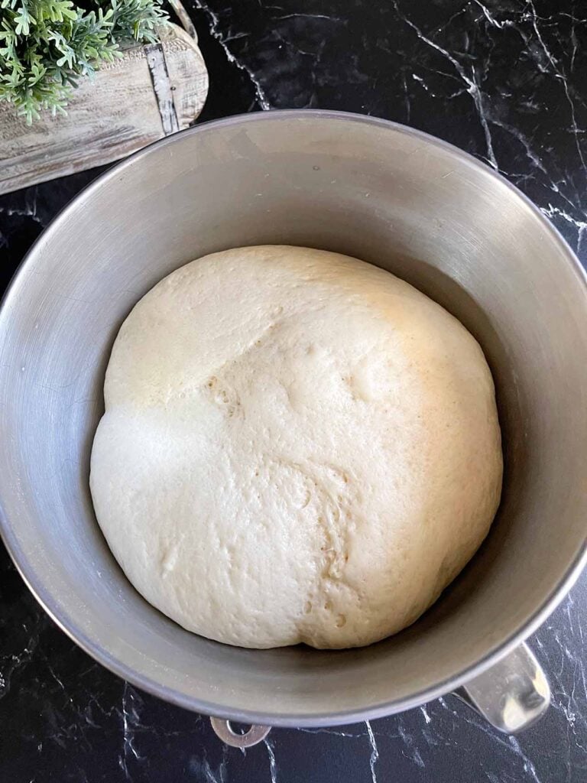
The risen dough ball located at (x=294, y=449) is approximately 18.5 cm in width.
The span of the bowl handle located at (x=510, y=691) from edge to edge is 3.2 cm.
The depth at the bowl handle located at (x=510, y=691) is 42.1 cm.
